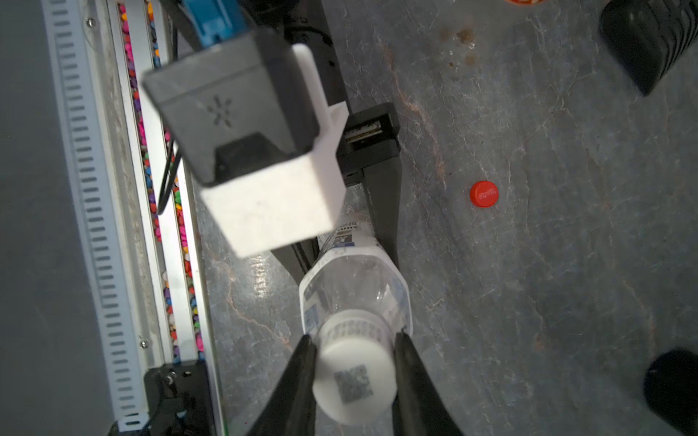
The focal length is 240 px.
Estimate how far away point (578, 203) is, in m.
0.30
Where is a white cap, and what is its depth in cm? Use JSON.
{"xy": [353, 380], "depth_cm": 8.2}
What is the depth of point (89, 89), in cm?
28.0
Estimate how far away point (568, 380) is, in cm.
30.9
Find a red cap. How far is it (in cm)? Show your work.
Location: (484, 193)
Edges: (469, 194), (498, 194)
Size in pixels = 498 - 469 = 29 px
Physical size: about 3.2 cm
Distance from the camera = focal length * physical size / size in pixels = 240 * 3.2 / 29 = 26.5 cm
